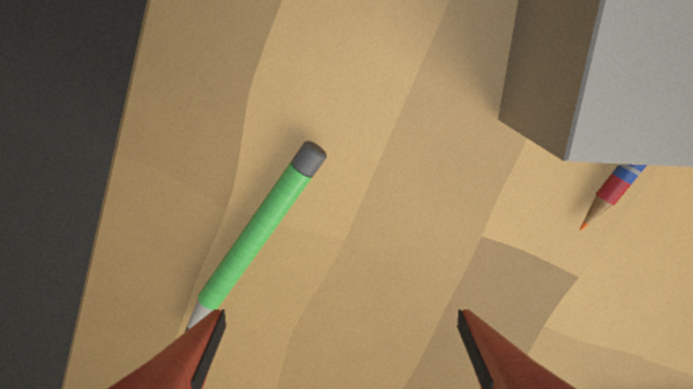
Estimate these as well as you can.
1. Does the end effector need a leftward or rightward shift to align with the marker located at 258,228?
left
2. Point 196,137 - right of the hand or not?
no
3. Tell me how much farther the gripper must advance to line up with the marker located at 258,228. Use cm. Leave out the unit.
5.7
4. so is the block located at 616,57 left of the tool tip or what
no
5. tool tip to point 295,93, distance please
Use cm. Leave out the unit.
9.1
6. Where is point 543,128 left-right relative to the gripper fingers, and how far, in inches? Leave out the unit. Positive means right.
2.6
